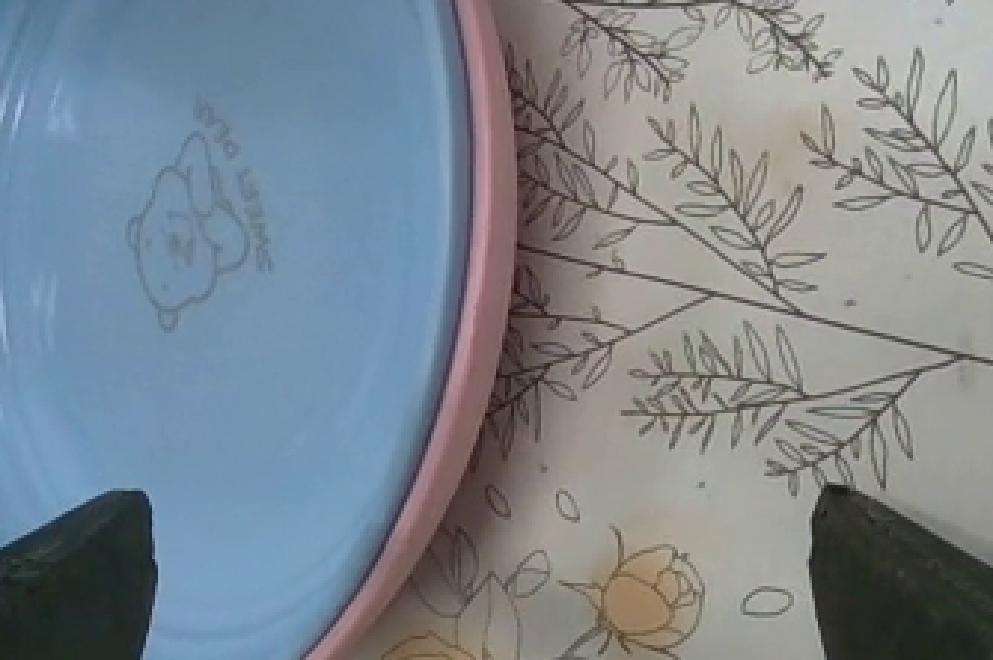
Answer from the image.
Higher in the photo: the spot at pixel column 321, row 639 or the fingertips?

the fingertips

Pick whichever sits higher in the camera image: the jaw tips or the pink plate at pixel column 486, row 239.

the pink plate at pixel column 486, row 239

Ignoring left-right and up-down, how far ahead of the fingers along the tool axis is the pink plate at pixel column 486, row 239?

4.7 cm

